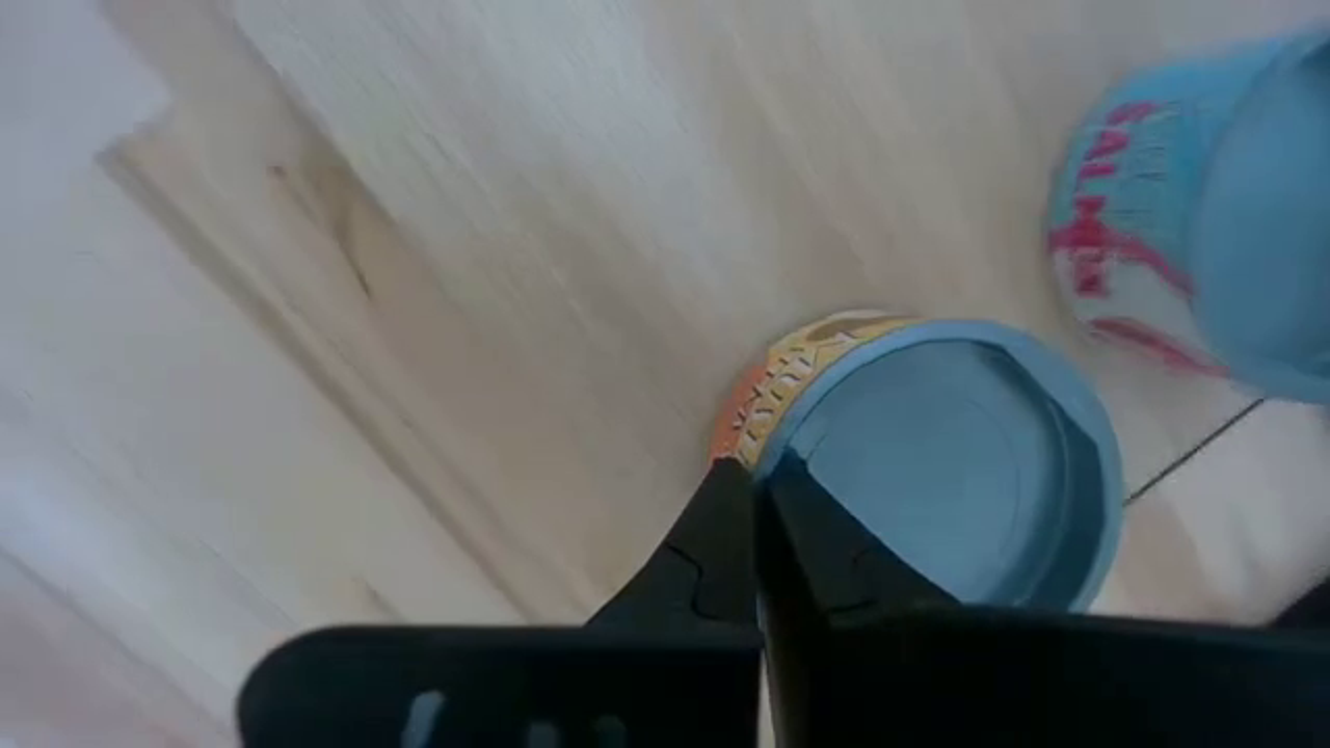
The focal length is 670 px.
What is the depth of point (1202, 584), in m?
0.235
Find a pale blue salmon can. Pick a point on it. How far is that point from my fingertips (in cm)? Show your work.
Where the fingertips would meet: pixel (741, 489), depth ~ 10.9 cm
Pale blue salmon can: pixel (1189, 217), depth ~ 12.2 cm
Forward = object depth - fingertip depth = 12.2 - 10.9 = 1.3 cm
Right of the fingertips ~ 8.4 cm
Down from the fingertips ~ -4.8 cm
Distance = sqrt(forward**2 + right**2 + down**2) = sqrt(1.3**2 + 8.4**2 + (-4.8)**2) = 9.8 cm
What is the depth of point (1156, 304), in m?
0.131
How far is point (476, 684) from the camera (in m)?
0.033
